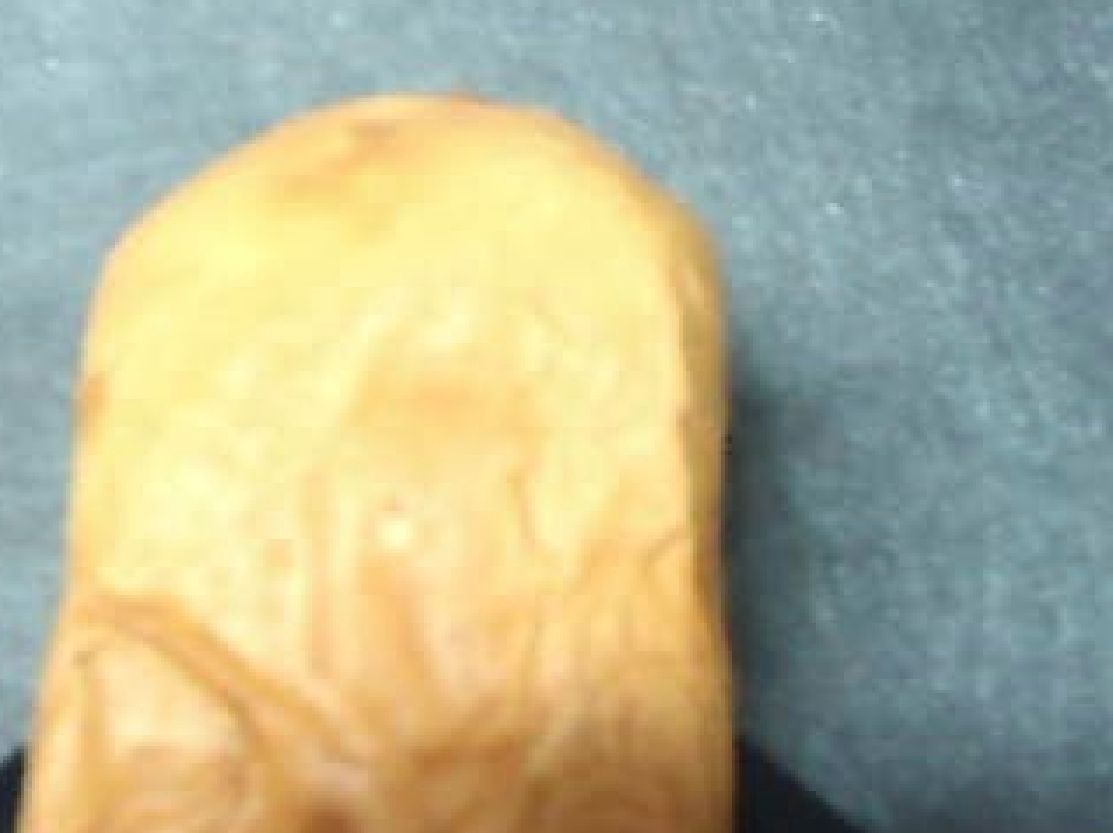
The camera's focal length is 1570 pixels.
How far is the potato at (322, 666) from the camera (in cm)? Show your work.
Real span ≈ 4.2 cm
Edges: (43, 666), (729, 666)
Span in the image = 729 - 43 = 686 px
Distance from the camera = focal length · real span / span in the image = 1570 · 4.2 / 686 = 9.6 cm
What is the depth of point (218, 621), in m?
0.090
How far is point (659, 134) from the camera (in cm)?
15.7
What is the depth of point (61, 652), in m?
0.096
